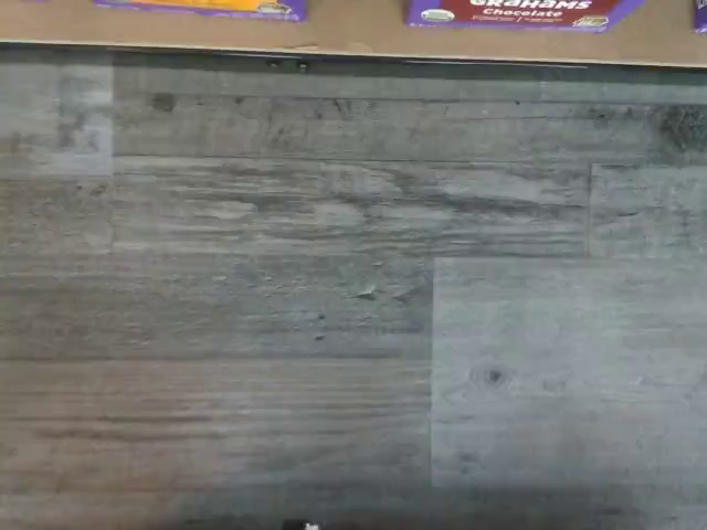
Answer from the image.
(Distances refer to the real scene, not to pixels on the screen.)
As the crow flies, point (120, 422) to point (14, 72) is 27.7 cm.
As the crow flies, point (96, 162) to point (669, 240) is 45.4 cm.
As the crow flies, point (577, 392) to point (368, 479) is 18.2 cm.
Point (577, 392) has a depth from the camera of 53.9 cm.
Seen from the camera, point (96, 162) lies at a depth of 51.0 cm.
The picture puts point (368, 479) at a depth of 53.2 cm.
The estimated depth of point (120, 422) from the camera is 51.8 cm.
